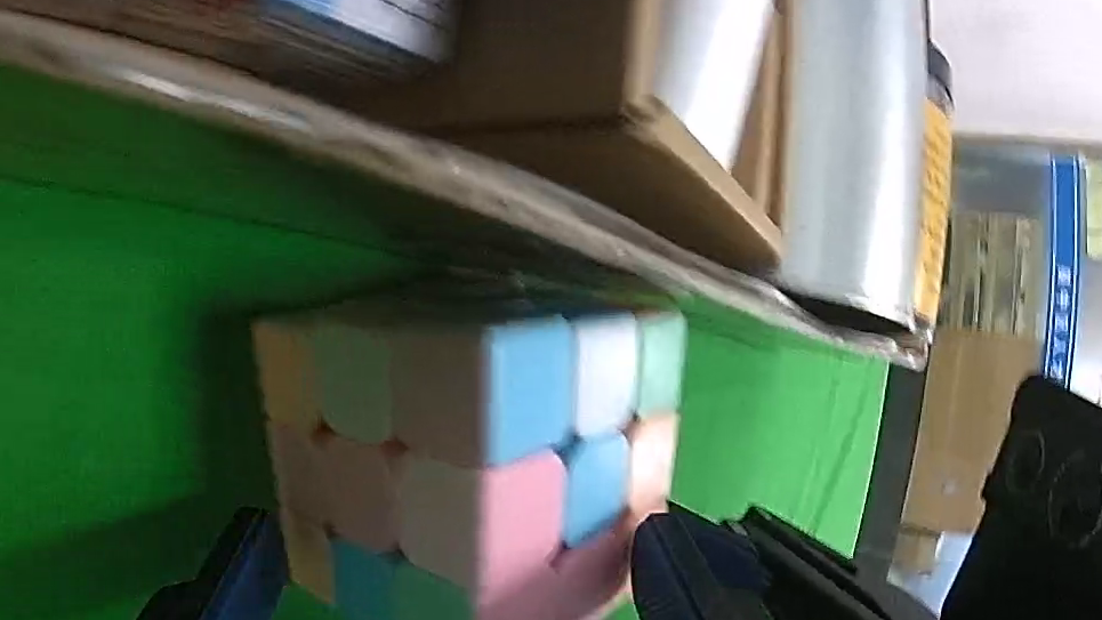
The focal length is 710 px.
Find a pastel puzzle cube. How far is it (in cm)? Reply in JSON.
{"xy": [471, 476], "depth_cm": 9.3}
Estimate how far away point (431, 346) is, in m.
0.096
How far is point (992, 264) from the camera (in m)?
1.739
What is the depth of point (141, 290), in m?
0.109
